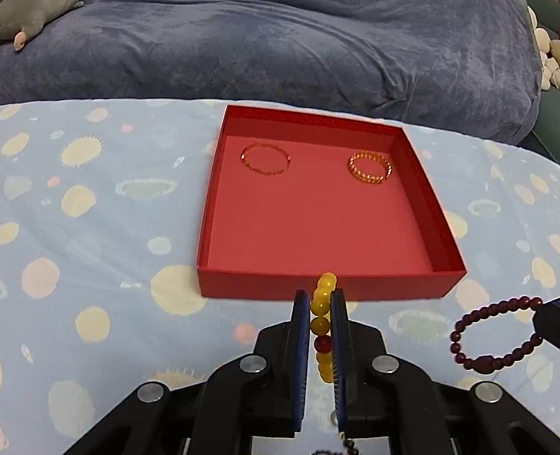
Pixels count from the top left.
The blue cover @ (x=264, y=12) and the spot at (x=159, y=81): distance in inches? around 16.4 inches
Which one is closer to the lens, the blue cover @ (x=264, y=12) or the spot at (x=138, y=442), in this image? the spot at (x=138, y=442)
Which is further off, the spot at (x=174, y=128) or the spot at (x=258, y=417)? the spot at (x=174, y=128)
In this picture, how far from the camera is the spot at (x=159, y=81) in inches? around 31.4 inches
Estimate the real-world distance between the spot at (x=425, y=110) and the spot at (x=208, y=27). Use inches. around 27.6 inches
